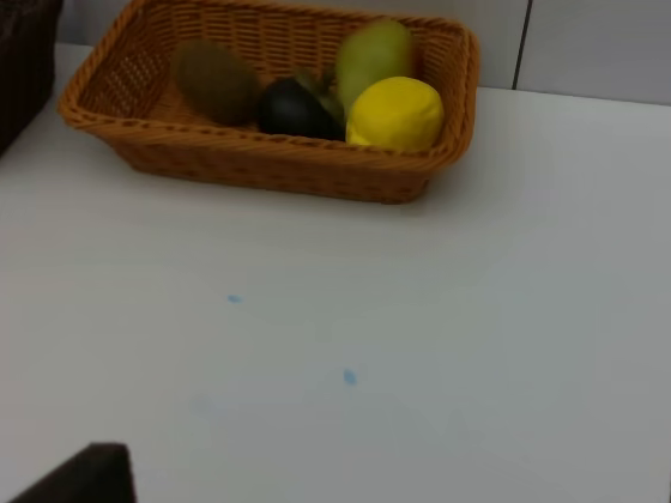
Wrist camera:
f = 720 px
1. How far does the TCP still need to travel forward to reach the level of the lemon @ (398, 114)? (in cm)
42.7
